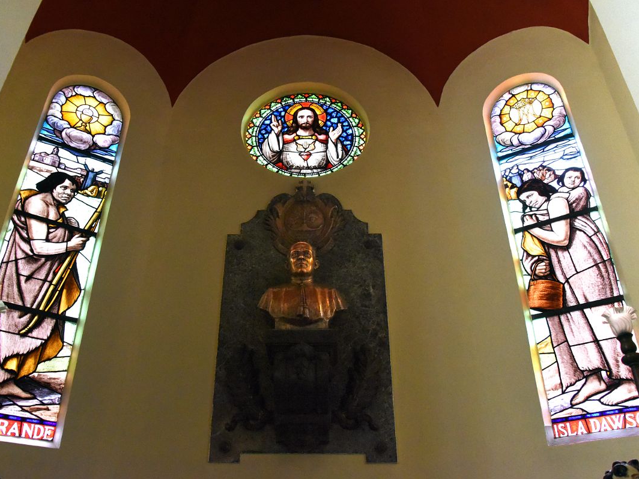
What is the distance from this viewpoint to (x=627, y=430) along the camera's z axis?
4717 mm

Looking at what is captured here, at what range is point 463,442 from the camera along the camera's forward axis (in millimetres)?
4960

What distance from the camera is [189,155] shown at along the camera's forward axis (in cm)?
664

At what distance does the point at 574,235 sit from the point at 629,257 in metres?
0.60

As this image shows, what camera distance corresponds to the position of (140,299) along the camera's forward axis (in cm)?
573

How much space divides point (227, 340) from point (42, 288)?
1.60m

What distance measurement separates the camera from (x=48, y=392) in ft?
16.6

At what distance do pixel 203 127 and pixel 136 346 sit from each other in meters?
2.53

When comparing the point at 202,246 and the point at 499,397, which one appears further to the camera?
the point at 202,246

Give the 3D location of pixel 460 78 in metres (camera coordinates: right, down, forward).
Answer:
(1.55, -1.76, 7.07)

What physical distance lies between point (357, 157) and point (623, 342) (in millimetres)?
3513

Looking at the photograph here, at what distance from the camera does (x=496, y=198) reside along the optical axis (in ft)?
20.1

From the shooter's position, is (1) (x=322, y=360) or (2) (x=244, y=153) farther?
(2) (x=244, y=153)

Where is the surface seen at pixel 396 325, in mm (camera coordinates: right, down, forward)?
(657, 740, 5545)

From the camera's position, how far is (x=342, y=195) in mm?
6301

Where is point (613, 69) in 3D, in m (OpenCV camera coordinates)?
(2.71, -1.57, 5.97)

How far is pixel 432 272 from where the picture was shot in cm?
576

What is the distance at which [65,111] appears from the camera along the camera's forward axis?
6458 mm

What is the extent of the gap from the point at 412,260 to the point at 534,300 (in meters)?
1.10

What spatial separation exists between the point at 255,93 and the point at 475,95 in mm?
2402
